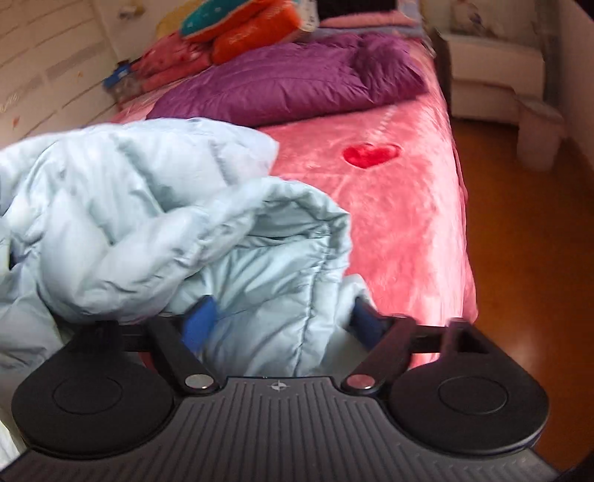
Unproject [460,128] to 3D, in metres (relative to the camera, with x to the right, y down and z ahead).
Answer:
(0.824, -0.508, 1.027)

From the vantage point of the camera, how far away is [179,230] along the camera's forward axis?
0.095 meters

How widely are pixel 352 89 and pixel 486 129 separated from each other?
111.1 cm

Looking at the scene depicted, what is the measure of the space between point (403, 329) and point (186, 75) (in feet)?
5.485

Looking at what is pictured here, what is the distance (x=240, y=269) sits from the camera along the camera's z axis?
0.399 ft

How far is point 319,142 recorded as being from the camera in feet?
1.021

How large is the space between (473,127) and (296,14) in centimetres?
94.9

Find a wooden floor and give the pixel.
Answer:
(527, 260)

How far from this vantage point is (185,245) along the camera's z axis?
0.314ft

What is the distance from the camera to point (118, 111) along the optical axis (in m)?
2.128

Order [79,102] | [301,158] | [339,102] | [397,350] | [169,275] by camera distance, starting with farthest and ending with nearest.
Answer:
[79,102] → [339,102] → [301,158] → [169,275] → [397,350]

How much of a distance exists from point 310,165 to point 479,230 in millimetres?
655

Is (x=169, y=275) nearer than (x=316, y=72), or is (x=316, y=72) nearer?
(x=169, y=275)

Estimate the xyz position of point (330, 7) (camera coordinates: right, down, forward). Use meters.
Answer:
(0.201, -0.995, 0.870)

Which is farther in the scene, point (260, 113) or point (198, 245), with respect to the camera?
point (260, 113)

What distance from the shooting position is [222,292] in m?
0.119

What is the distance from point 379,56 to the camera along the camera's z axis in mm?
337

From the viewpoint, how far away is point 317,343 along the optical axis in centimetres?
9.8
